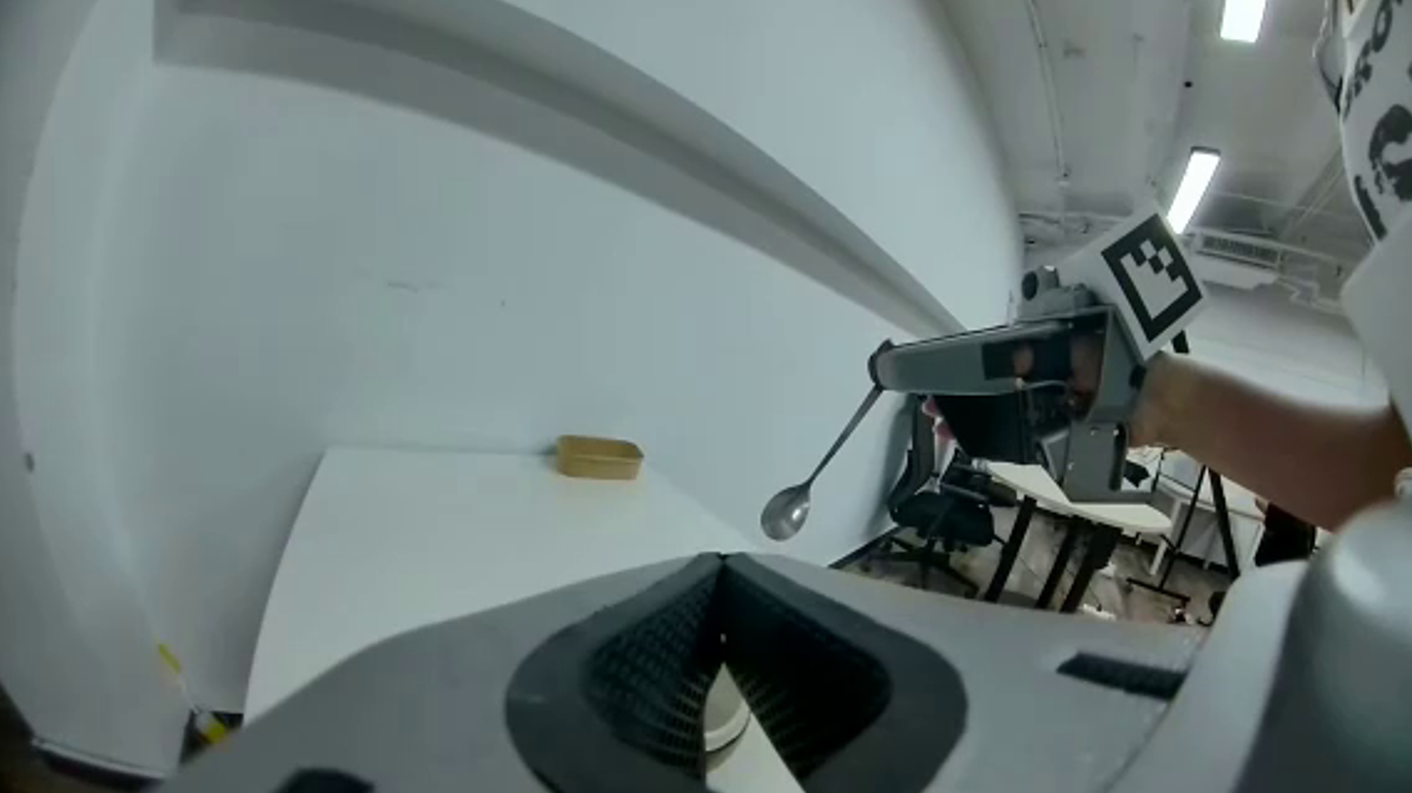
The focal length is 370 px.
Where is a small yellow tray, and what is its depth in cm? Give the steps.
Pixel: (620, 466)
Endpoints: (559, 455), (643, 462)
Apparent size = √((643 − 559)² + (462 − 455)²) = 84 px
True size ≈ 16.2 cm
Depth = focal length × true size / apparent size = 370 × 16.2 / 84 = 71.4 cm
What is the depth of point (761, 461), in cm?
122.9
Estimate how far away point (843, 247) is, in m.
1.27
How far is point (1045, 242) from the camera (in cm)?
343.4
